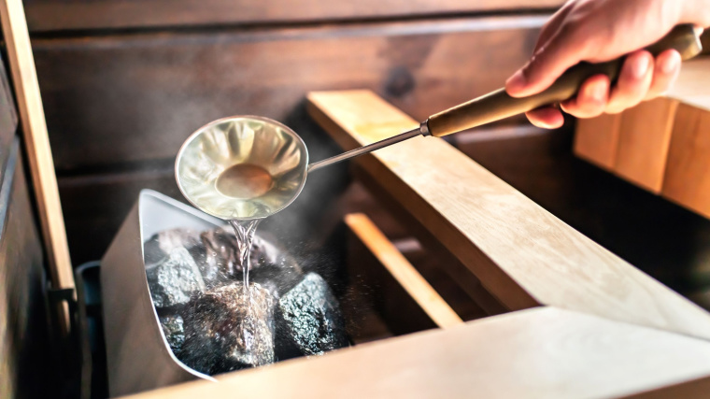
Operator: How far away from the viewer does the long metal ladle stem at (x=370, y=148) sit? Use centimetres. Digits only.
Robot: 71.5
Operator: Seen from the camera, which is farther off, the wooden ladle handle at (x=555, y=92) or the metal ladle scoop at (x=283, y=166)?
Robot: metal ladle scoop
Operator: From this vantage point, how far off is the sauna rock at (x=229, y=329)? Use centimetres. Digits only.
Robot: 66.2
Operator: So how far away from us is the surface at (x=458, y=34) in this picture? Use centimetres. Digits only.
Robot: 105.9
Operator: Looking at this photo, what's the depth of the surface at (x=506, y=131)? Use centimetres. Digits only.
Robot: 113.6
Operator: Identify the one closer to the camera: the surface at (x=142, y=3) or the surface at (x=293, y=330).
Robot: surface at (x=293, y=330)
Operator: How far is the wooden ladle handle at (x=555, y=92) away from the long metal ladle stem at (x=370, y=148)? Use centimetres. Digits only.
Robot: 14.4
